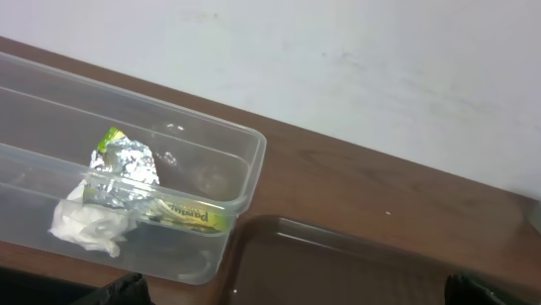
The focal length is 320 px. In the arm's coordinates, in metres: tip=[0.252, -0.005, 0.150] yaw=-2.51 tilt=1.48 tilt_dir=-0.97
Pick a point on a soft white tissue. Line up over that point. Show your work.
Soft white tissue: pixel (88, 225)
Where the gripper would land: below the image
Gap right in the image ≈ -0.128 m
Gap up in the image ≈ 0.130 m
Image right, in the arm's axes = (cos(yaw), sin(yaw)) = (cos(-2.51), sin(-2.51)) = (-0.807, -0.590)
Image up, in the arm's axes = (-sin(yaw), cos(yaw)) = (0.590, -0.807)
Move = gap right × image right + gap up × image up = -0.128 × (-0.807, -0.590) + 0.130 × (0.590, -0.807) = (0.180, -0.029) m
New position = tip + move = (0.252, -0.005) + (0.180, -0.029) = (0.432, -0.034) m
Distance to move = √(0.180² + (-0.029)²) = 0.182 m
Lined up to begin with (within 0.02 m)? 0.182 ≥ 0.02, so no
